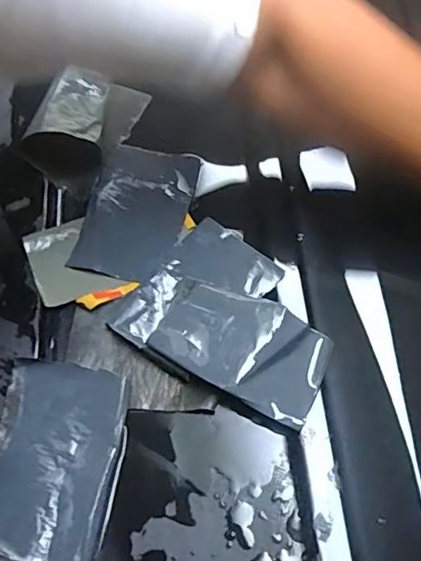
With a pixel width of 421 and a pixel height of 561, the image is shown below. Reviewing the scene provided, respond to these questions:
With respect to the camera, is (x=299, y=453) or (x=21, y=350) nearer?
(x=299, y=453)

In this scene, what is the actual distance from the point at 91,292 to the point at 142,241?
0.180 feet

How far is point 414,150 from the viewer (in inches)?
12.95

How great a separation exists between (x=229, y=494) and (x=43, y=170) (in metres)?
0.281

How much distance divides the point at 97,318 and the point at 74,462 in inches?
3.83

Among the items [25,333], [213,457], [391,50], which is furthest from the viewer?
[25,333]

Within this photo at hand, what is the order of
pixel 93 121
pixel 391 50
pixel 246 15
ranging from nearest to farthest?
pixel 246 15
pixel 391 50
pixel 93 121

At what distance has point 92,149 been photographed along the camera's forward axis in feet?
1.400

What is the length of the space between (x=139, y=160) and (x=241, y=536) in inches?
11.40

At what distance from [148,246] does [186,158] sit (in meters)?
0.084

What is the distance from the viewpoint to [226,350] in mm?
341

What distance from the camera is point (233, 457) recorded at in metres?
0.334

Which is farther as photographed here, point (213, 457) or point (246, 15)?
point (213, 457)

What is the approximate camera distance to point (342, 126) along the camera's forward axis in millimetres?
335

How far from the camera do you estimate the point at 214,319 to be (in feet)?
1.162

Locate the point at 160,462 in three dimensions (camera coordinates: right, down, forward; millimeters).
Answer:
(-31, 115, 335)

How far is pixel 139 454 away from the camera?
13.25 inches

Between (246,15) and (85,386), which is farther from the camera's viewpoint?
(85,386)

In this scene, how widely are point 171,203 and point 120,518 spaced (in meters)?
0.227

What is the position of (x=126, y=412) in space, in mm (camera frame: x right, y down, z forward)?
(-54, 86, 348)

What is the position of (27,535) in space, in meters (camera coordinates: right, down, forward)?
(-0.104, 0.145, 0.309)

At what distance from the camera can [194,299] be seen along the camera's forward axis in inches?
14.50

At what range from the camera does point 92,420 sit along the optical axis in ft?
1.122
